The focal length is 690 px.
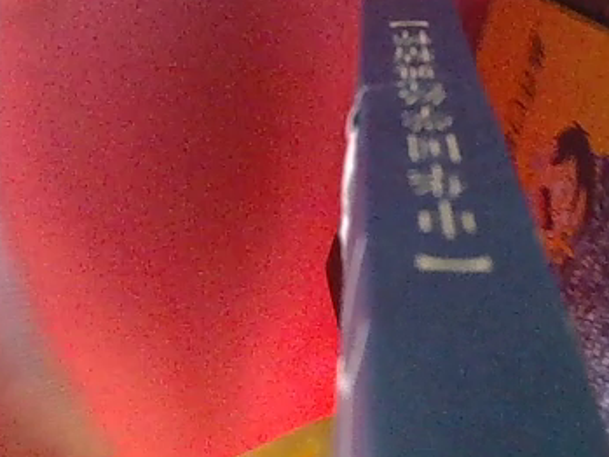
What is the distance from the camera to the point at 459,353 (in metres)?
0.050

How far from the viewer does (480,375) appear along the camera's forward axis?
49 millimetres

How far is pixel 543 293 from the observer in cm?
5.3

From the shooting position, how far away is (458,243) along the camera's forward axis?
0.192ft
